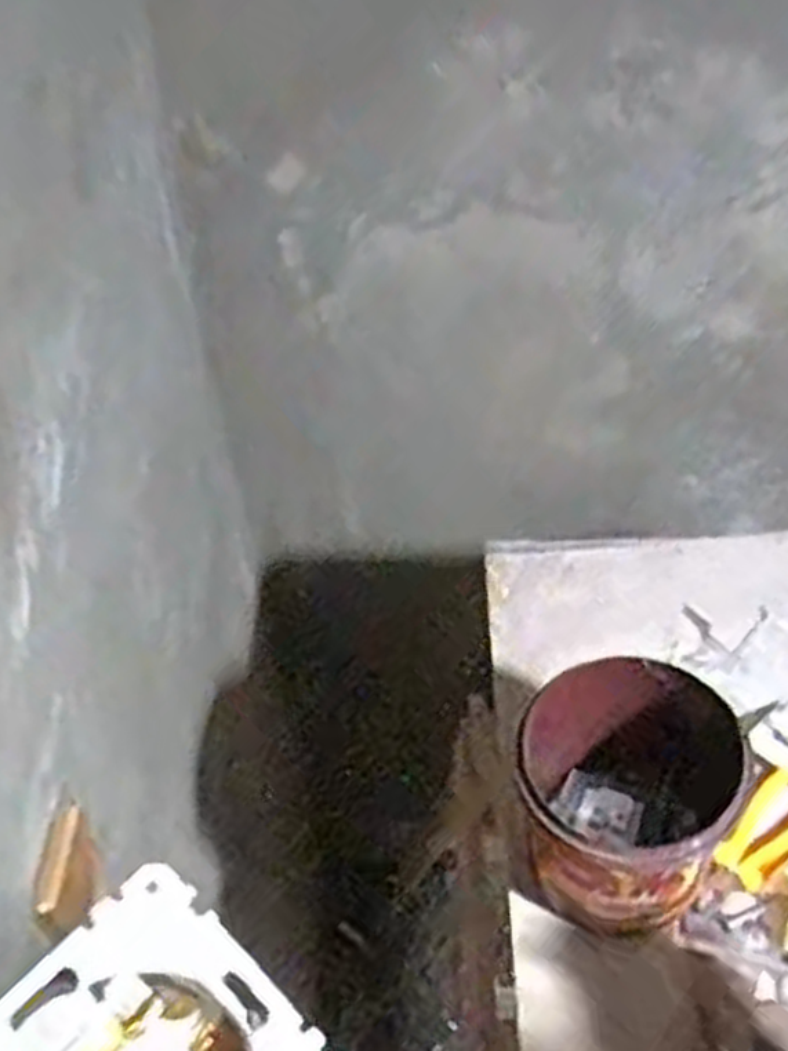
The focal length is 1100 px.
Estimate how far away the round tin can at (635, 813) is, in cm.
84.9
